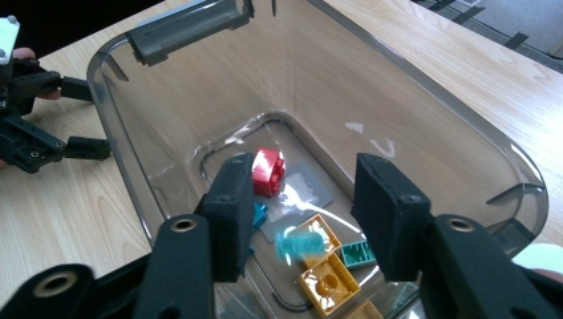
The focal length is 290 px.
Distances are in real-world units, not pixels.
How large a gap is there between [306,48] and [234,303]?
0.214m

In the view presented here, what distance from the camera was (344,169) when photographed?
27.7 cm

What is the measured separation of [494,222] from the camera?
0.129m

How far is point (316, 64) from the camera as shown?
242 mm

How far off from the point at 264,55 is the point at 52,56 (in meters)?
0.326

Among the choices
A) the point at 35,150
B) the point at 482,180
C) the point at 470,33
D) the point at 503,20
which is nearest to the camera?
the point at 482,180

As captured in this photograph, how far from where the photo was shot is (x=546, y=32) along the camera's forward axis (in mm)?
1317

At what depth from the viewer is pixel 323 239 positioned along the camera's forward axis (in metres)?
0.234

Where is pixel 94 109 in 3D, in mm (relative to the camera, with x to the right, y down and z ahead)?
(-219, -58, 338)

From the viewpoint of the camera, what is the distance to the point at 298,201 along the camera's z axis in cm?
26.4

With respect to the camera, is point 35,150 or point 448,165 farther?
point 35,150

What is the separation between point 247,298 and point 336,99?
177mm

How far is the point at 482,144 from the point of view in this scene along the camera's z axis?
143mm

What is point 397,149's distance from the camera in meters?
0.212

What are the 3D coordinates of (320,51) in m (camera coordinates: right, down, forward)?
(0.032, -0.085, 0.228)

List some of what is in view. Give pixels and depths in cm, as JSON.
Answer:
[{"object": "red brick", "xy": [266, 172], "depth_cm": 24.2}, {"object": "blurred teal brick", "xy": [299, 245], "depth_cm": 23.9}]

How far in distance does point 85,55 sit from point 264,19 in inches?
11.59

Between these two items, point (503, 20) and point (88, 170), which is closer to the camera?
point (88, 170)
